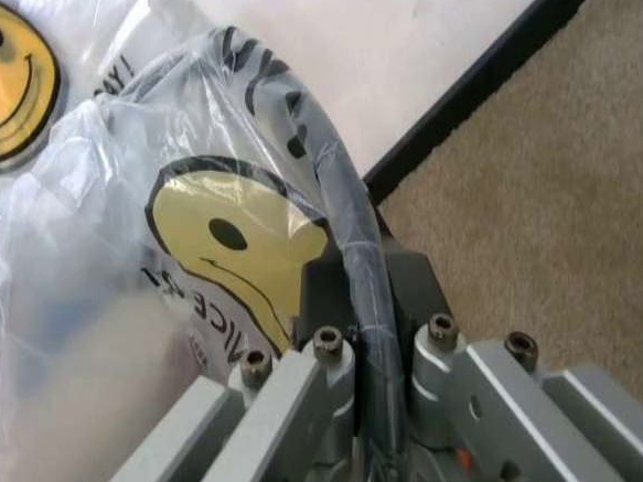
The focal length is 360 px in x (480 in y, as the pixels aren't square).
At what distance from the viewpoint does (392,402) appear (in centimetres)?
9.3

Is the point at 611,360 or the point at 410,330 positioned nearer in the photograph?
the point at 410,330

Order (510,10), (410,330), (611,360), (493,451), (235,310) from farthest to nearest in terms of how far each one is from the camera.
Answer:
(510,10), (611,360), (235,310), (410,330), (493,451)

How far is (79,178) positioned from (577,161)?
18.39 inches

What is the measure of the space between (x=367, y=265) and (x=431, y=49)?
1.297 ft

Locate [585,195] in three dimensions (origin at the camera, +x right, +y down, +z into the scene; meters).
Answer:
(0.285, -0.037, 0.388)

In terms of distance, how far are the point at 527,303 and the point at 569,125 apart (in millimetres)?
168

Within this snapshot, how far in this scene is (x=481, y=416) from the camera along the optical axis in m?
0.077

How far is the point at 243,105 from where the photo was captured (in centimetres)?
12.6

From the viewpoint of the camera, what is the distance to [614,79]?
402 mm

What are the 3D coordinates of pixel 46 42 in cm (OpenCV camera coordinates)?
(-23.6, -12.8, 30.3)

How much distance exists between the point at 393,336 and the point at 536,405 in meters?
0.037

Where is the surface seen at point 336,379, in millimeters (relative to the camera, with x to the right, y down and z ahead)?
(4, 25, 87)

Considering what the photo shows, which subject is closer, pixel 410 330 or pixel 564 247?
pixel 410 330

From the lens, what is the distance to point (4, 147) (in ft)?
1.087

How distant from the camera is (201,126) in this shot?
0.139 metres

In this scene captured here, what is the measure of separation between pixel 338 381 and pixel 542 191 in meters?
0.420

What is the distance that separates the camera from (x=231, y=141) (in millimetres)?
135

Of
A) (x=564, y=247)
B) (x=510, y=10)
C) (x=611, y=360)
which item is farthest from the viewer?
(x=510, y=10)

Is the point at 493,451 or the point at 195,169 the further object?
the point at 195,169

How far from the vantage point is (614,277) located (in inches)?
13.81

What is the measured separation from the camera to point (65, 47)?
0.308 meters

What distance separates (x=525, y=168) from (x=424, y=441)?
417mm
